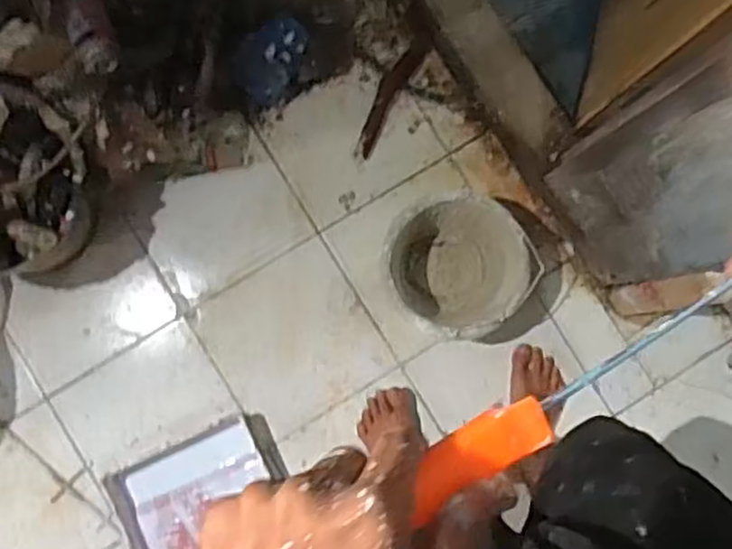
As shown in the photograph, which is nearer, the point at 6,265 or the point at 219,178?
the point at 6,265

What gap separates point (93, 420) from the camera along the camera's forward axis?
136.0cm

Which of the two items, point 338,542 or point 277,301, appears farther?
point 277,301

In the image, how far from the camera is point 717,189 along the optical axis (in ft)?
2.855

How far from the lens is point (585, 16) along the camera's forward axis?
1.377m

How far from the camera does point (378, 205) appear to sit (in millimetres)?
1408

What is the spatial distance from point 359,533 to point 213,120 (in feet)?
4.034

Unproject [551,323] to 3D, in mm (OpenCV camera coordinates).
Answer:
(364, 97, 1417)

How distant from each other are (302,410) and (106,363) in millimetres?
382

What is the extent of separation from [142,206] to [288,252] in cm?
29.0

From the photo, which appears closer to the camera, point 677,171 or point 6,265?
point 677,171

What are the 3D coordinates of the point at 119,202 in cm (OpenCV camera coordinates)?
(-46.4, -13.5, 136.2)

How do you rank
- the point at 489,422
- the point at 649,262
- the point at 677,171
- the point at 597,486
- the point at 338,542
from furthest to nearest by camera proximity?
1. the point at 649,262
2. the point at 677,171
3. the point at 597,486
4. the point at 489,422
5. the point at 338,542

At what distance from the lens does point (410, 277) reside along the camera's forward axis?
1.383 meters

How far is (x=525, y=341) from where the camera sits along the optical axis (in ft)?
4.624

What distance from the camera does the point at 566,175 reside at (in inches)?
50.56

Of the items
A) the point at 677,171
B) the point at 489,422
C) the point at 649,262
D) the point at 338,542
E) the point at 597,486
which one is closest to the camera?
the point at 338,542

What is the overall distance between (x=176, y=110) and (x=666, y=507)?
936 mm

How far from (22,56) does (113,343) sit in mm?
543

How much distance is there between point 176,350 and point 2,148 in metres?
0.466

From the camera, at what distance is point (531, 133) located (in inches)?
53.35

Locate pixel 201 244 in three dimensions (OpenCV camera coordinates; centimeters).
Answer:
(-31.7, -5.8, 139.5)

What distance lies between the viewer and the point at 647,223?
3.611ft
